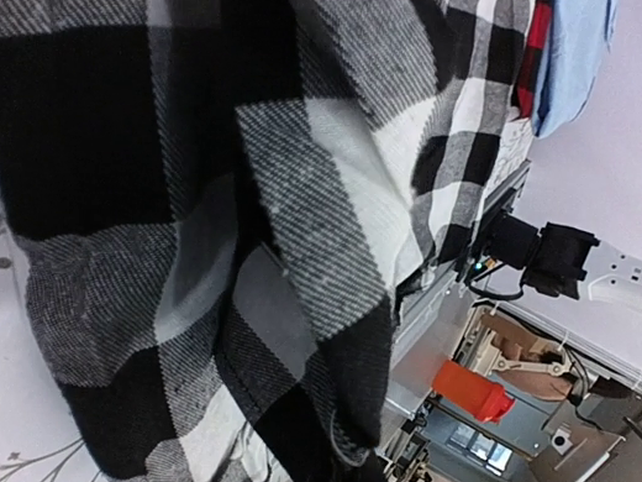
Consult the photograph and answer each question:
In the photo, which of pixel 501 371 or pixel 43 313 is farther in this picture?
pixel 501 371

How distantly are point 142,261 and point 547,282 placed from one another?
0.489 meters

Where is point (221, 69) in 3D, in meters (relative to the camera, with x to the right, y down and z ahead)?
(-0.016, -0.027, 0.061)

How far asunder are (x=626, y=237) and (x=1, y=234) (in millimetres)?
809

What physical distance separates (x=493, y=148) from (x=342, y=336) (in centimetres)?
26.3

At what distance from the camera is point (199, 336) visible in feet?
0.372

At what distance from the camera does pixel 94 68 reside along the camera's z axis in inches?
2.44

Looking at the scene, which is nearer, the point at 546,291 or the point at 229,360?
the point at 229,360

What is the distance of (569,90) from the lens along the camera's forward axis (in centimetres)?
31.7

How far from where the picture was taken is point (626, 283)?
0.384 metres

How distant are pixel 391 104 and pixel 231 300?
0.254 feet

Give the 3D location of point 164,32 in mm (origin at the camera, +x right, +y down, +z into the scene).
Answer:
(-30, -39, 69)

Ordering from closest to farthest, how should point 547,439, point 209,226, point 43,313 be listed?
1. point 43,313
2. point 209,226
3. point 547,439

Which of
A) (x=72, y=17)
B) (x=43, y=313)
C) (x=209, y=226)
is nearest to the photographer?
(x=72, y=17)

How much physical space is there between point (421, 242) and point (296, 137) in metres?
0.209

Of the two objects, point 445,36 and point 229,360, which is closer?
point 445,36

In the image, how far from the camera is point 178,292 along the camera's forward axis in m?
0.101

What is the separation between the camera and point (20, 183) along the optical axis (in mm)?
64

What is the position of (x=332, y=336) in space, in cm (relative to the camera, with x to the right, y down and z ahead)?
(0.2, 1.6, 6.9)

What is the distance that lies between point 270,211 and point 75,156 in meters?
0.039

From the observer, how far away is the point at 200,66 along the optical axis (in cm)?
8.1

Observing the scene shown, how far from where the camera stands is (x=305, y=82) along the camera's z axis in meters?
0.059

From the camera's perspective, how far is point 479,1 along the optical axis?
21.3 centimetres
